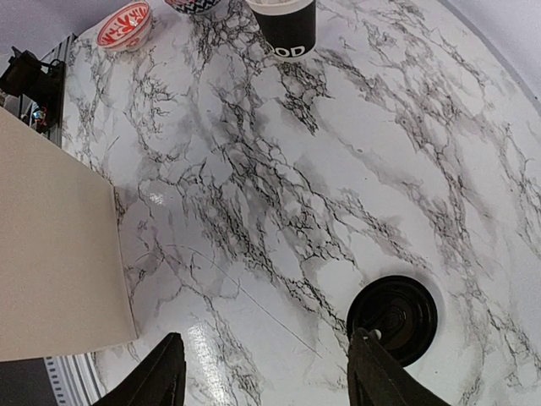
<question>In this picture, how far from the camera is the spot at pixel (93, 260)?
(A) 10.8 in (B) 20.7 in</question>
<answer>A</answer>
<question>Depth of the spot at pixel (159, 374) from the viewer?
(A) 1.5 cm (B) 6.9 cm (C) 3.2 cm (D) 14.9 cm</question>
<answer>B</answer>
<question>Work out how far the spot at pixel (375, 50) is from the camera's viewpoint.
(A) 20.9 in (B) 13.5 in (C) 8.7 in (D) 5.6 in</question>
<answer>B</answer>
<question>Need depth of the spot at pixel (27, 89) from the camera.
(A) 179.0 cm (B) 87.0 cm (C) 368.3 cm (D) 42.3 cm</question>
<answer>D</answer>
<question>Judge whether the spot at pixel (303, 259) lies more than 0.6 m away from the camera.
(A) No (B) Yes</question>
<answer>A</answer>
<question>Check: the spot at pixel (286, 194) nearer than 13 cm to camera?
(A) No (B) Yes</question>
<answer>A</answer>
